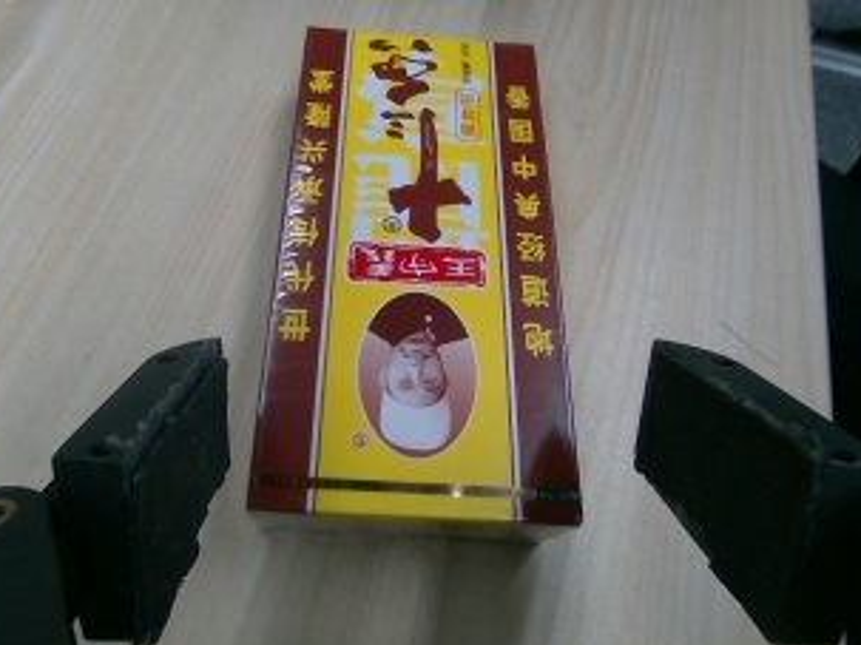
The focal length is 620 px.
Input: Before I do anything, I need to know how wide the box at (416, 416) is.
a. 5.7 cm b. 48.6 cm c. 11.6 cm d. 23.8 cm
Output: a. 5.7 cm
